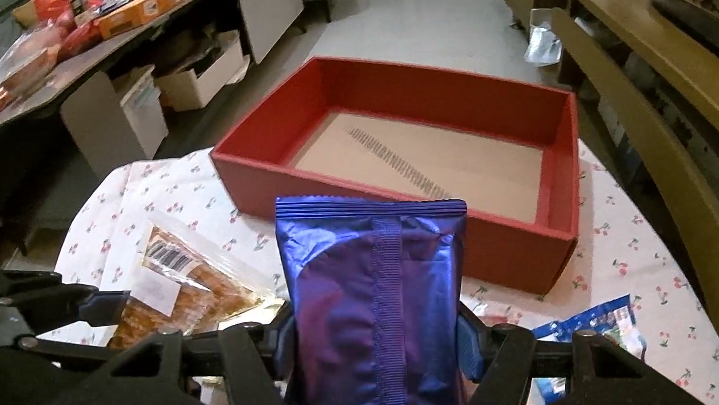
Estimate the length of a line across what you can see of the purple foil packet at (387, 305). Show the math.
Actual size ≈ 5.5 cm
Opposite edges: (291, 303), (458, 308)
Size in the image = √((458 − 291)² + (308 − 303)²) = 167 px
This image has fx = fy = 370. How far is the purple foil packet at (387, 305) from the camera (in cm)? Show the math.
Depth = focal length × actual size ÷ size in the image = 370 × 5.5 ÷ 167 = 12.2 cm
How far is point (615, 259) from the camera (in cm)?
26.1
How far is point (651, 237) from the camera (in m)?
0.27
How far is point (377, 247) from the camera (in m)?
0.13
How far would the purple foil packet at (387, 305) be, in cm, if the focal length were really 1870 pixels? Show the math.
Depth = focal length × actual size ÷ size in the image = 1870 × 5.5 ÷ 167 = 61.6 cm
